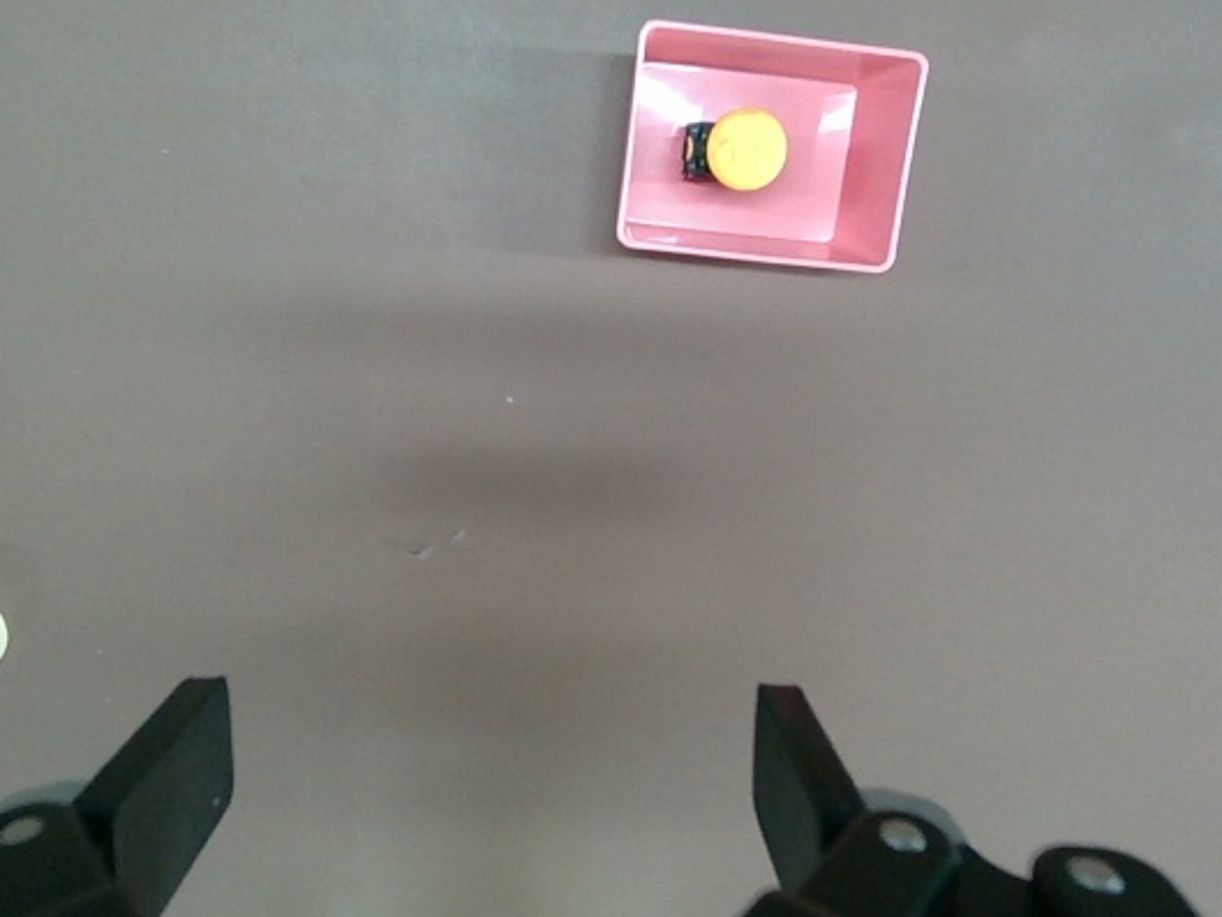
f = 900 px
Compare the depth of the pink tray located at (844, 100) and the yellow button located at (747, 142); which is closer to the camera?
the yellow button
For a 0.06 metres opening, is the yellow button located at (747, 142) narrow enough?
yes
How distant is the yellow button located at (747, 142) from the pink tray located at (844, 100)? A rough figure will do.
11 centimetres
